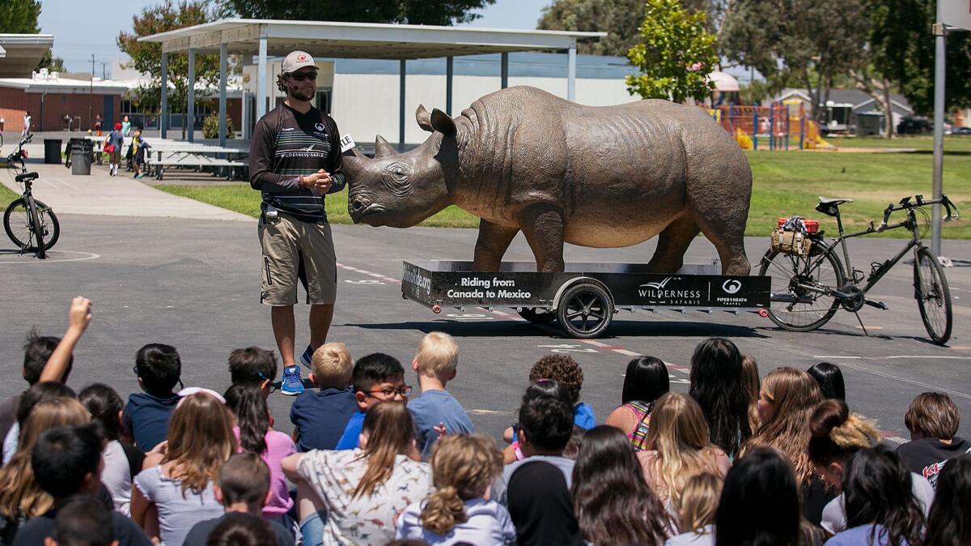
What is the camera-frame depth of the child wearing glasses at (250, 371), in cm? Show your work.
Opposite edges: (267, 349), (267, 397)
True size parallel to the image plane ≈ 24.9 cm
Size in the image = 397 - 349 = 48 px
Focal length ≈ 1280 px
Distance = focal length × true size / size in the image = 1280 × 24.9 / 48 = 664.0 cm
